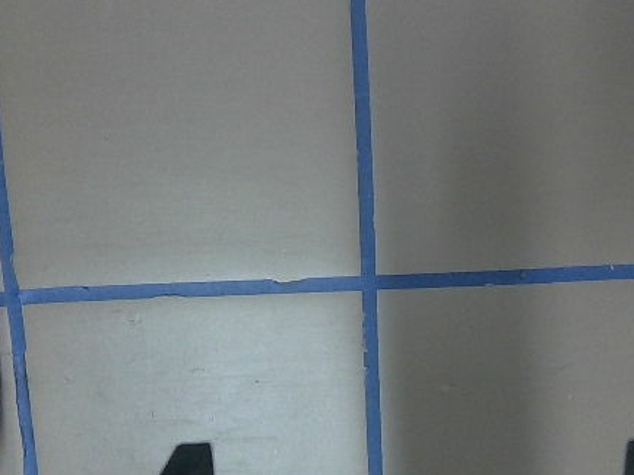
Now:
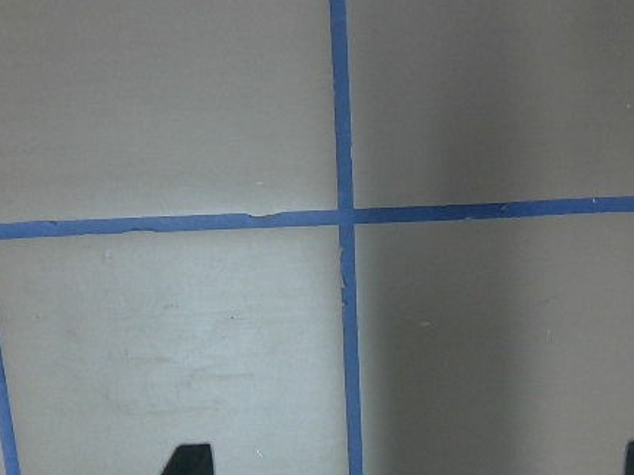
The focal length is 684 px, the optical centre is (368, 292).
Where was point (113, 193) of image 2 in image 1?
[144, 260]
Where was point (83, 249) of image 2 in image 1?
[114, 313]
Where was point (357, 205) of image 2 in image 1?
[379, 271]
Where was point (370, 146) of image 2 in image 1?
[392, 215]
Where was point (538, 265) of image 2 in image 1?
[558, 330]
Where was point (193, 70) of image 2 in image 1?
[223, 144]
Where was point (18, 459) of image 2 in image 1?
out of view
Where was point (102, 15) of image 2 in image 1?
[138, 92]
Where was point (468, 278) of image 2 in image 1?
[488, 343]
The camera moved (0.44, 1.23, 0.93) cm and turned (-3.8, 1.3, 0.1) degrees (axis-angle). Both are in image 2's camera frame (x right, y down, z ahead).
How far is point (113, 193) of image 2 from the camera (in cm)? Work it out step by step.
In image 1: (144, 260)
Lens distortion: small
Without the rotation = (144, 260) rotated by (3.8, -1.3, -0.1) degrees = (125, 214)
Parallax in y = 214 - 193 = 21 px
Pixels from centre = 214 - 292 = -78 px
Depth = (focal length * move down - pixels from centre * move ahead) / parallax = (684 * 1.23 - (-78) * 0.93) / 21 = (841.32 - (-72.54)) / 21 = 913.86 / 21 = 43.5 cm
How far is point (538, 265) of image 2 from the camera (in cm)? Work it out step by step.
In image 1: (558, 330)
Lens distortion: small
Without the rotation = (558, 330) rotated by (3.8, -1.3, -0.1) degrees = (541, 284)
Parallax in y = 284 - 265 = 19 px
Pixels from centre = 284 - 292 = -8 px
Depth = (focal length * move down - pixels from centre * move ahead) / parallax = (684 * 1.23 - (-8) * 0.93) / 19 = (841.32 - (-7.44)) / 19 = 848.76 / 19 = 44.7 cm
